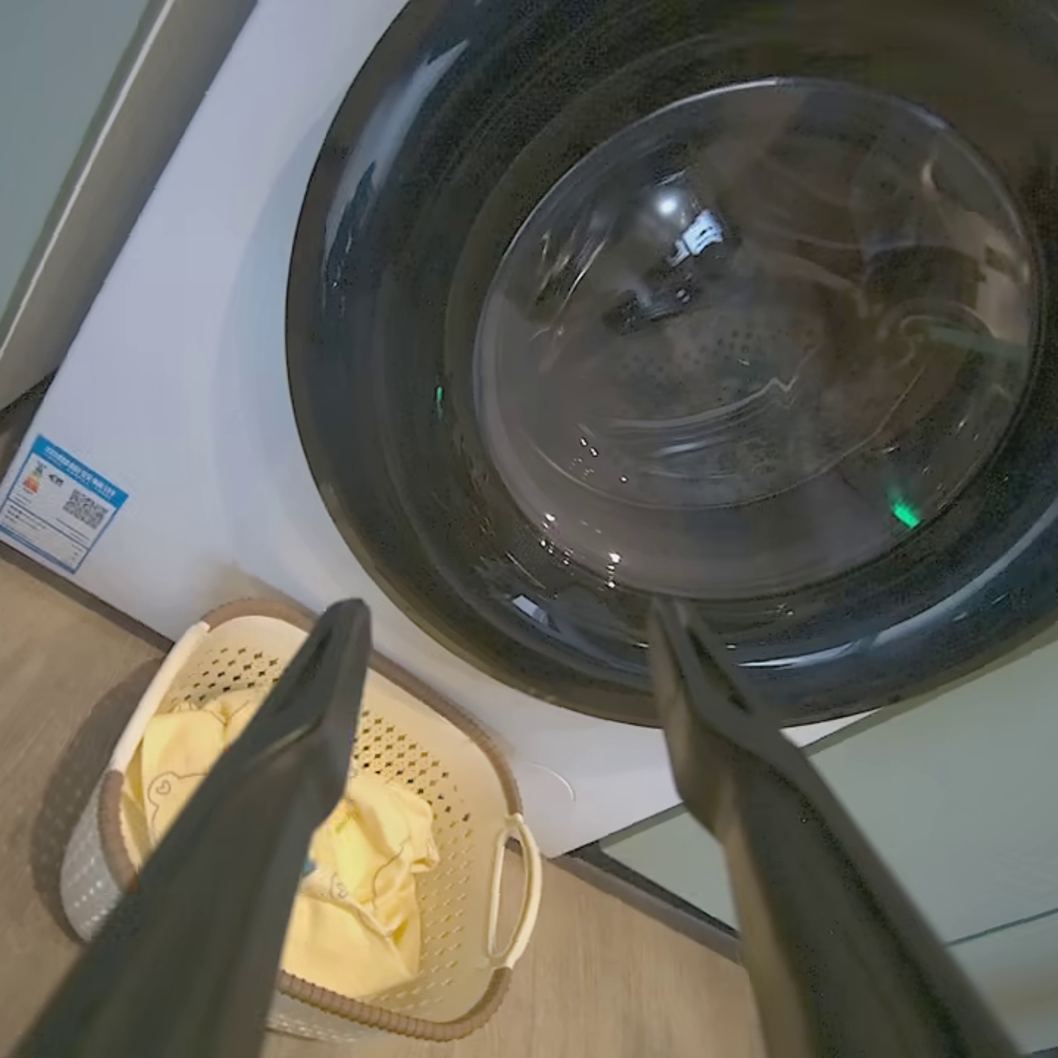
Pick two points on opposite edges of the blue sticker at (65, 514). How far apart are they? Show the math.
Actual size ≈ 6.9 cm
Edge pixels: (13, 479), (98, 537)
Apparent size = √((98 − 13)² + (537 − 479)²) = 103 px
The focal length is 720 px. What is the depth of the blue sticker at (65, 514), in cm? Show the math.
Depth = focal length × actual size ÷ apparent size = 720 × 6.9 ÷ 103 = 48.2 cm
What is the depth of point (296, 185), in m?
0.358
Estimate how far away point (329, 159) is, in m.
0.325
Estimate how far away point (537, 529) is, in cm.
47.0
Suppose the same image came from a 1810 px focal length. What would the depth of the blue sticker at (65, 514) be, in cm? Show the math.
Depth = focal length × actual size ÷ apparent size = 1810 × 6.9 ÷ 103 = 121.3 cm
